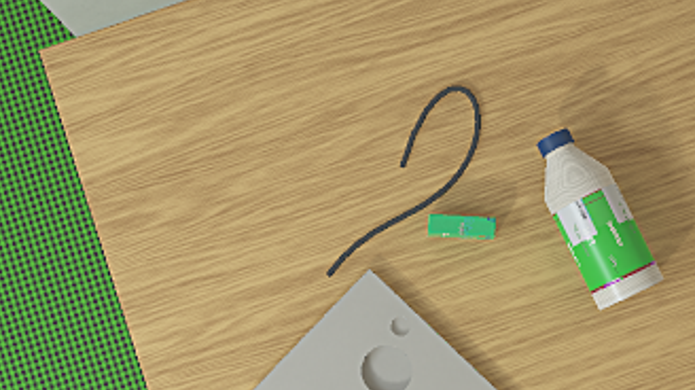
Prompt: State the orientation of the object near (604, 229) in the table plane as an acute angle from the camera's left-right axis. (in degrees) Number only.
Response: 65

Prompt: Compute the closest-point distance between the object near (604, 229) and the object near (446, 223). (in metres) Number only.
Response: 0.044

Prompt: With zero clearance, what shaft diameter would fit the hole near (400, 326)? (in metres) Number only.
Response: 0.017

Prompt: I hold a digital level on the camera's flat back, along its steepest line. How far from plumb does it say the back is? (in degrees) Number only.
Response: 80

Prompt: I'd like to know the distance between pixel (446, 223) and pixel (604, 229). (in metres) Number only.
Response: 0.134

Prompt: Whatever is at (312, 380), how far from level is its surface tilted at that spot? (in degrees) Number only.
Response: 0

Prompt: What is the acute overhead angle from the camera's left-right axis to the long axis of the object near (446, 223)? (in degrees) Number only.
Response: 4

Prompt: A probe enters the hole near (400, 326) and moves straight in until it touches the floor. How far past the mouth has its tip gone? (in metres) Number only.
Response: 0.004

